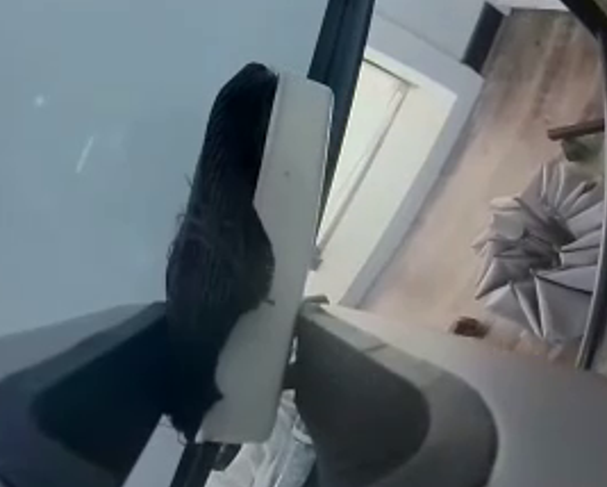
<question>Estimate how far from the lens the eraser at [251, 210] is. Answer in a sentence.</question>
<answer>It's 94 mm away.</answer>
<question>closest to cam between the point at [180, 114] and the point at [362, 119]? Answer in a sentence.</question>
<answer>The point at [180, 114] is nearer.</answer>
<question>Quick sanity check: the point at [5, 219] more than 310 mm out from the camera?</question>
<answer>Nope</answer>
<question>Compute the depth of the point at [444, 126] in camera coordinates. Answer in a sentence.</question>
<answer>The depth is 1165 mm.</answer>
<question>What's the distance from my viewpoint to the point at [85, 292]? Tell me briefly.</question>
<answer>Around 165 mm.</answer>
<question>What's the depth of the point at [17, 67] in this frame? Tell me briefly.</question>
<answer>133 mm from the camera.</answer>
